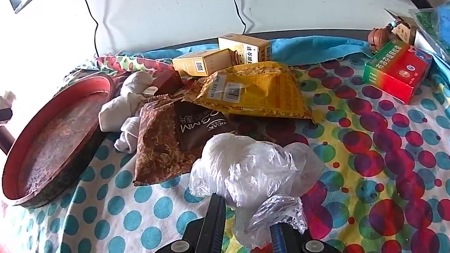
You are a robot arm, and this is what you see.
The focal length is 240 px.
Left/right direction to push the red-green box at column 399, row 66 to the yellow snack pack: left.
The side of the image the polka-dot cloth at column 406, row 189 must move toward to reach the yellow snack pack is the left.
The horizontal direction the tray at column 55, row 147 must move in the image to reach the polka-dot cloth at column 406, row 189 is right.
